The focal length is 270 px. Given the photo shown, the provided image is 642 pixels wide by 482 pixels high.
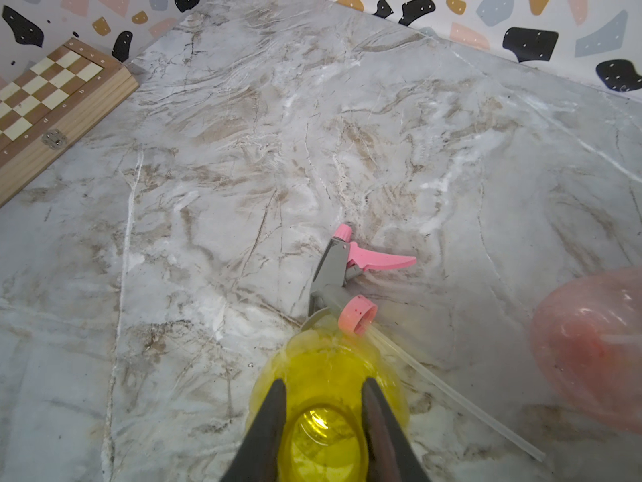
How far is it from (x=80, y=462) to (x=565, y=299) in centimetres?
38.8

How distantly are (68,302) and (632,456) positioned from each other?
45.1 centimetres

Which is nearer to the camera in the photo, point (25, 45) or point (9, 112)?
point (9, 112)

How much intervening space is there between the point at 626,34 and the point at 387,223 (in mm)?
306

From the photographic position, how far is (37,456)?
20.8 cm

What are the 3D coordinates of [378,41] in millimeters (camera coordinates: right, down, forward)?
(76, -248, 357)

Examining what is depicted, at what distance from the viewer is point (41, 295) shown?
262 millimetres

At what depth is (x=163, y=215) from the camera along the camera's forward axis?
0.283 metres

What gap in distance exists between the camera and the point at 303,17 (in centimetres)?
39.8

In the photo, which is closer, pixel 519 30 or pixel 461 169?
pixel 461 169

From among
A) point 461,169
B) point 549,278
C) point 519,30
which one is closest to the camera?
point 549,278

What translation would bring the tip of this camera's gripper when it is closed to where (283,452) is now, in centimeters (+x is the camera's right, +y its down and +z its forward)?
(-1.3, 0.7, -1.7)

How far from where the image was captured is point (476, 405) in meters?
0.190

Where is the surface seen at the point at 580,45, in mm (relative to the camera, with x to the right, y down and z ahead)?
(289, -203, 294)

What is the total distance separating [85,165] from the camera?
32.4 centimetres

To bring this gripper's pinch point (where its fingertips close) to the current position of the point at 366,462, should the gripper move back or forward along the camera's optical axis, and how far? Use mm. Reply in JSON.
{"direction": "back", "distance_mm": 18}

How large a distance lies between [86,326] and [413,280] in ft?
0.956

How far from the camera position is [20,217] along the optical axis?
30.3 cm

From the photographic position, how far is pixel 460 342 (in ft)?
0.678

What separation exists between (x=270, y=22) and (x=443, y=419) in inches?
19.54

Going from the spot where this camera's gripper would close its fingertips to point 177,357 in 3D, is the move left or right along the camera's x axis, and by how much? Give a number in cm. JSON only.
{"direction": "left", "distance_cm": 12.0}

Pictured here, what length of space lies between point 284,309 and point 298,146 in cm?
16.8

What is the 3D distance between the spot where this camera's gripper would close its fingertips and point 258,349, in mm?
140

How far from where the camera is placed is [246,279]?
9.67 inches

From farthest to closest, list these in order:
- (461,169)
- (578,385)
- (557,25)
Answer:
(557,25) > (461,169) > (578,385)

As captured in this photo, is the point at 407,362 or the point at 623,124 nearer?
the point at 407,362

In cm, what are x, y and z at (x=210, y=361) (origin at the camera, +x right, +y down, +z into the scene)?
(-9.0, 9.1, 22.2)
